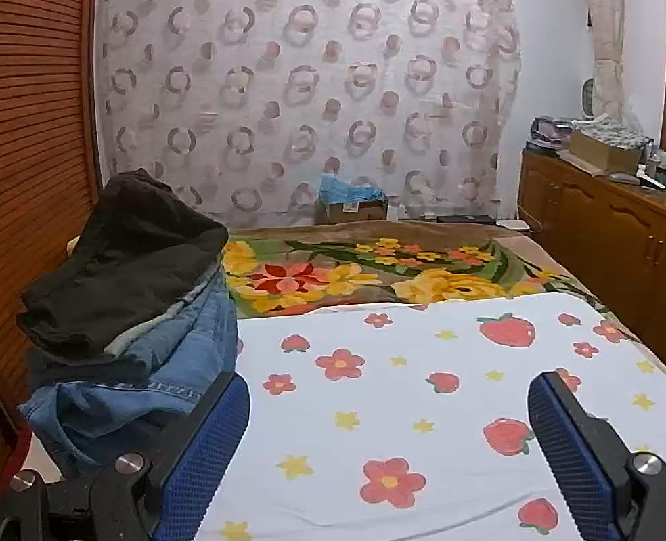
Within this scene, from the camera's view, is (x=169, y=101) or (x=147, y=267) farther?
(x=169, y=101)

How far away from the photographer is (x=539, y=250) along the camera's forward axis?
4.703ft

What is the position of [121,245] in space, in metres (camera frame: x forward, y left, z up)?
(0.370, 0.207, 0.024)

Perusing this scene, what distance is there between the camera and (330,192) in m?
2.176

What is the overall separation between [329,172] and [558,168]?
120.2cm

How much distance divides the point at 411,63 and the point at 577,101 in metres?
1.039

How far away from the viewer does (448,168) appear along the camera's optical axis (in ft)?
7.164

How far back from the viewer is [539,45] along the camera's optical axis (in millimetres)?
1901

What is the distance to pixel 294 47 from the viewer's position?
75.67 inches

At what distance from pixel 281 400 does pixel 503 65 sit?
7.281 feet

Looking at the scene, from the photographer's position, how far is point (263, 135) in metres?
2.108

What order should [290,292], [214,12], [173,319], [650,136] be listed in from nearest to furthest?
1. [173,319]
2. [290,292]
3. [650,136]
4. [214,12]

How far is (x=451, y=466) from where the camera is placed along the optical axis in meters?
0.314

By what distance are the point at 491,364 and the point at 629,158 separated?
1725mm

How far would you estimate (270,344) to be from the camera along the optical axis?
1.589 ft

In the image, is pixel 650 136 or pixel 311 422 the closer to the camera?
pixel 311 422

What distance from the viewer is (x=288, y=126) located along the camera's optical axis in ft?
6.876

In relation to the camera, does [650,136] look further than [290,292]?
Yes

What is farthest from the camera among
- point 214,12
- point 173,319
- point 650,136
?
point 214,12

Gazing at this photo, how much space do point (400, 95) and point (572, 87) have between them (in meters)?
1.054

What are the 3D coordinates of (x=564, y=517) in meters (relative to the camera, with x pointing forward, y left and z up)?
(0.248, -0.175, -0.197)

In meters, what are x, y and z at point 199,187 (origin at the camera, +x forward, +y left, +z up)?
(2.194, 0.744, 0.449)

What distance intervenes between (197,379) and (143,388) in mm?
46
